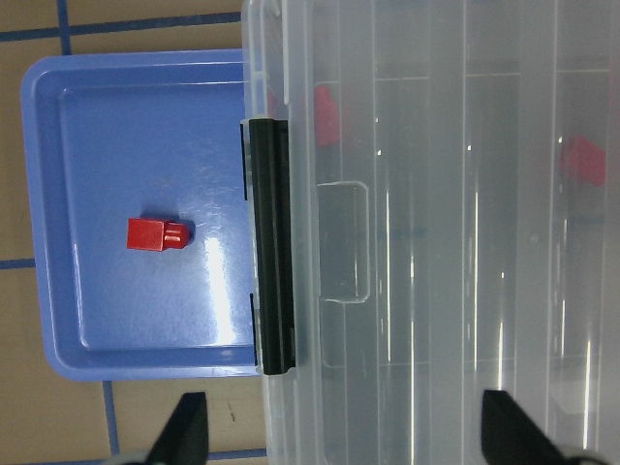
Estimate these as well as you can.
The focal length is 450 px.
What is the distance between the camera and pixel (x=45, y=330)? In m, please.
Around 0.468 m.
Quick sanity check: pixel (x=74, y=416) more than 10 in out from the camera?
yes
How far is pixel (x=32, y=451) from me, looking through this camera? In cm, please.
That's 50.9 cm.
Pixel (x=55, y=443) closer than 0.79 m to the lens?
yes
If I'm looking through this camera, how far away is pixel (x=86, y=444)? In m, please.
Somewhere near 0.507 m.
